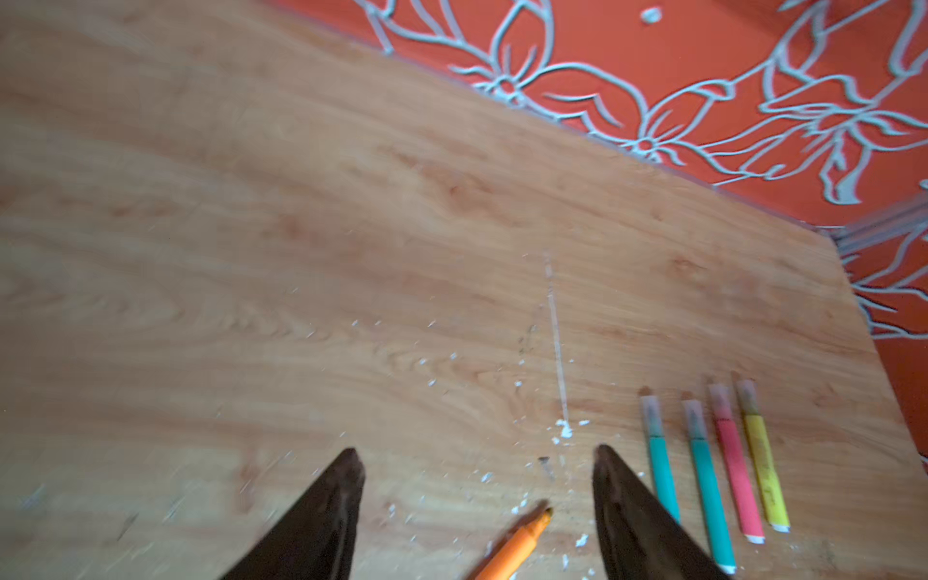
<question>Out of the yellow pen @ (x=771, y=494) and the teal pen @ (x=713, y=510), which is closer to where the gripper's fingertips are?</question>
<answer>teal pen</answer>
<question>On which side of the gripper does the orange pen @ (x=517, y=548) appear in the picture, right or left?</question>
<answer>right</answer>
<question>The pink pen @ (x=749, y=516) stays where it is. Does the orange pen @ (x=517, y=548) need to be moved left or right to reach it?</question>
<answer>right</answer>
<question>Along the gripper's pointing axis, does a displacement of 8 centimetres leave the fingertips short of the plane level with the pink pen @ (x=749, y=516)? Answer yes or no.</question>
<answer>Yes</answer>
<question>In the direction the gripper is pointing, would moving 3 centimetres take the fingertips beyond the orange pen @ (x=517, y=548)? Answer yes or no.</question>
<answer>No</answer>
